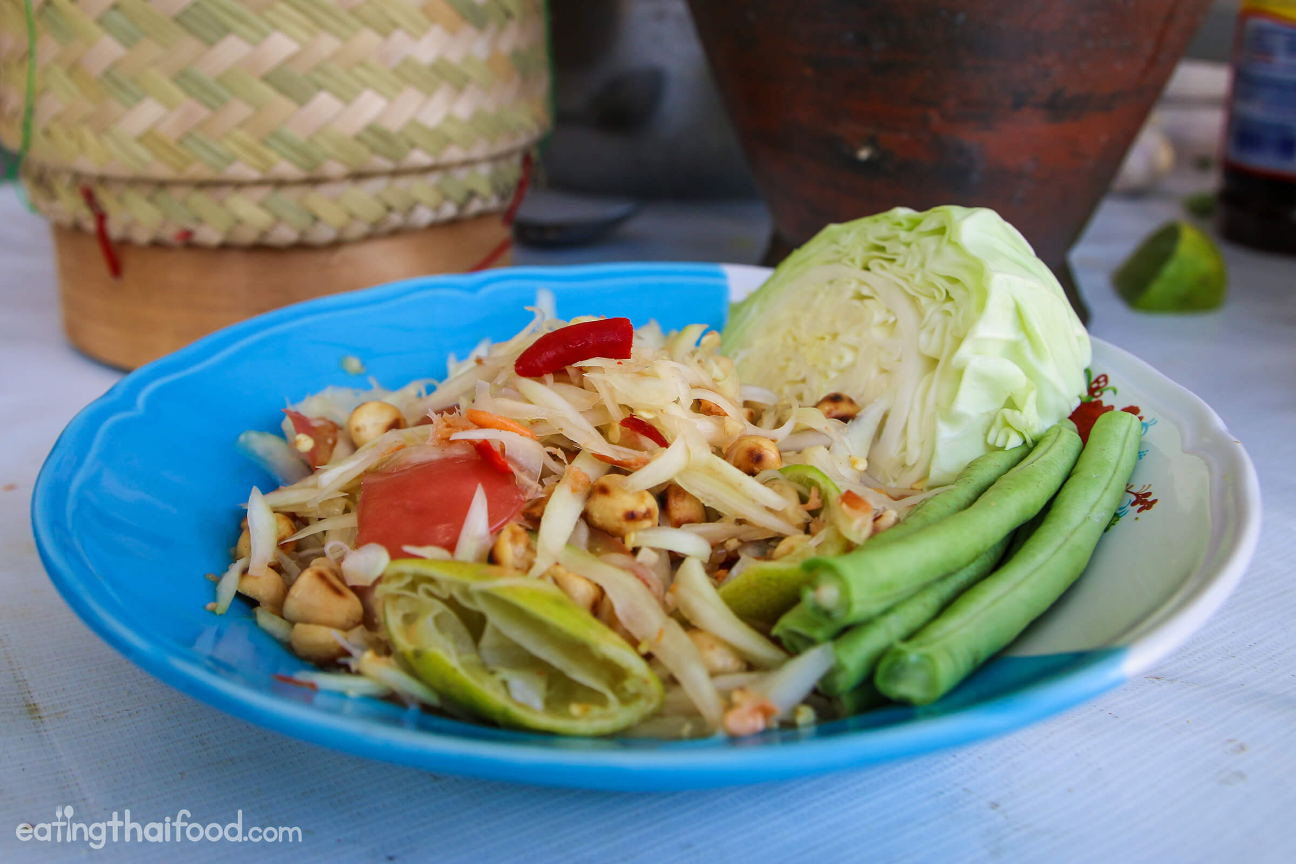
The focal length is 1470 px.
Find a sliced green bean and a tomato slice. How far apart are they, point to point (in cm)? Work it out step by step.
Sliced green bean: at (1019, 574), depth: about 25.5 cm
Tomato slice: at (432, 503), depth: about 27.7 cm
Difference across the image: about 10.6 cm
Depth difference = 27.7 - 25.5 = 2.2 cm
Distance = sqrt(difference across the image^2 + depth difference^2) = sqrt(10.6^2 + 2.2^2) = 10.8 cm
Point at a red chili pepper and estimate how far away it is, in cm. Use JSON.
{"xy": [577, 346], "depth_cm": 31.4}
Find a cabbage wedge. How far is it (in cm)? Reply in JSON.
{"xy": [919, 338], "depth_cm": 32.7}
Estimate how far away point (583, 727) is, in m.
0.230
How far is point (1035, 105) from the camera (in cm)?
39.1
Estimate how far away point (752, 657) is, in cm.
25.3
